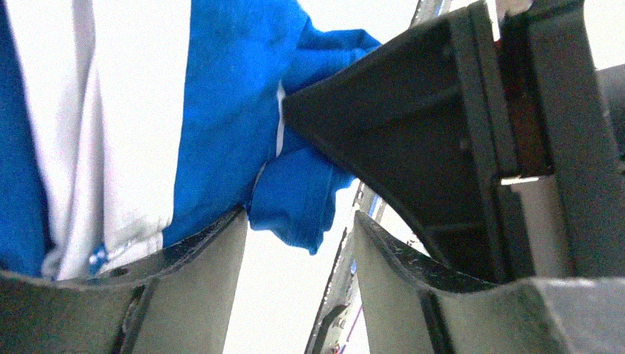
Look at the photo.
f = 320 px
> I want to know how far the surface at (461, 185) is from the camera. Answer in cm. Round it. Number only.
10
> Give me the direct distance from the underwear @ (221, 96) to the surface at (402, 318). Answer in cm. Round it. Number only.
9
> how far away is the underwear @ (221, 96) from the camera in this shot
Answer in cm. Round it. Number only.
11
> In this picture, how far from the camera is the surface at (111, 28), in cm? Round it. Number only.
8
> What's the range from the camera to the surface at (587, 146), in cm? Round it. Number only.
7
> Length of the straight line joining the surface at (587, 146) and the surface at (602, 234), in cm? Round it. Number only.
2
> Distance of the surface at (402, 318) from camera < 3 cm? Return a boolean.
false
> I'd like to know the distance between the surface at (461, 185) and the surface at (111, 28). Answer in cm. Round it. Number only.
10
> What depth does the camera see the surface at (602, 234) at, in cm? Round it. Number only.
6
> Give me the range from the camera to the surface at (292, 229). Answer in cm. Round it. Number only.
14
